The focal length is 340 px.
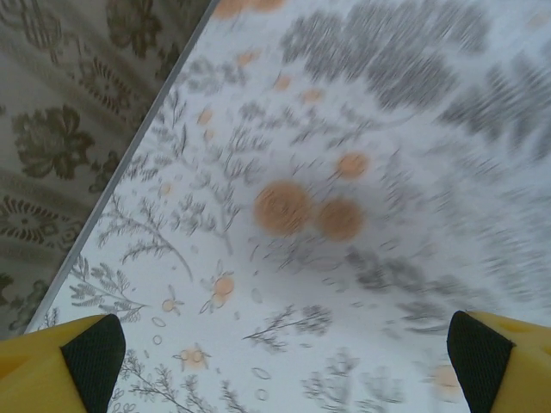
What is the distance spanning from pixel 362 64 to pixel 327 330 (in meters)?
0.194

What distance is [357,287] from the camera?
0.201 m

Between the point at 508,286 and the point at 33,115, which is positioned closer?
the point at 508,286

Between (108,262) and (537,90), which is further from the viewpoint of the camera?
(108,262)

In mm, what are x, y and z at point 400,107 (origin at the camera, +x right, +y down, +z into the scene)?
(86, -70, 234)

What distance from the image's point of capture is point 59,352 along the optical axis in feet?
0.229

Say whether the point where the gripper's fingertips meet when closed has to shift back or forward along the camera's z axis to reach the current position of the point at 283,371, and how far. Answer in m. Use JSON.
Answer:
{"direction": "forward", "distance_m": 0.103}

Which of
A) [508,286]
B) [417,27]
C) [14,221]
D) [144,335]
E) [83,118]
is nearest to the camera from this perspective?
[508,286]

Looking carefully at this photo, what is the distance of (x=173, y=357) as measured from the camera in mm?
217

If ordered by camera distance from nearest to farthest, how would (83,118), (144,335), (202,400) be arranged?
1. (202,400)
2. (144,335)
3. (83,118)

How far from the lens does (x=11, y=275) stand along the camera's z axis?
0.946 ft

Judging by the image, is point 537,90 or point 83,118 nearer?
point 537,90

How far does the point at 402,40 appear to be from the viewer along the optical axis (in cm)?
25.2

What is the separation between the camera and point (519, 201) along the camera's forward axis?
19.3cm

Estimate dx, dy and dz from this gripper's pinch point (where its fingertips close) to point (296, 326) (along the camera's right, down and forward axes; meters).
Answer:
(0.009, 0.038, 0.109)

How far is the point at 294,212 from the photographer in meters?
0.228

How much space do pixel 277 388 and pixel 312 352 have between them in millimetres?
29

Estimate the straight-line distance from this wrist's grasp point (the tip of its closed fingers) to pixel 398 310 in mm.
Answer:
121

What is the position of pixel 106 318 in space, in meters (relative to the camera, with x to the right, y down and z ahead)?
(-0.045, 0.029, 0.087)

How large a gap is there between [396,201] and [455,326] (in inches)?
5.14

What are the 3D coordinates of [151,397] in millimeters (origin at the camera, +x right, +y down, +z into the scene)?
(-81, 122, 212)

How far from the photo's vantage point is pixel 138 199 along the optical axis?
0.268m

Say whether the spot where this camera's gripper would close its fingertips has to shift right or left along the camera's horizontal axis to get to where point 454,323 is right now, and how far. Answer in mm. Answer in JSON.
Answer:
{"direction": "right", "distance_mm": 46}

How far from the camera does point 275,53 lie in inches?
11.08

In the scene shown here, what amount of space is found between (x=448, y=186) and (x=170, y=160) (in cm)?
20.6

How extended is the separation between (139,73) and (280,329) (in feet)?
0.964

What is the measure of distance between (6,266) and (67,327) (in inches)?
10.62
